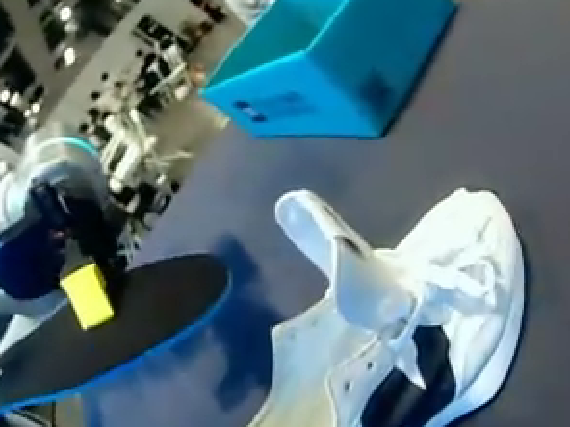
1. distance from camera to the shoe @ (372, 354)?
7.8 in
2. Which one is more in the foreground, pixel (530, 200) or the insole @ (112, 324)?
the insole @ (112, 324)
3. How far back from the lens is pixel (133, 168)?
122.5 in
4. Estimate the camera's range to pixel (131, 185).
126.4 in
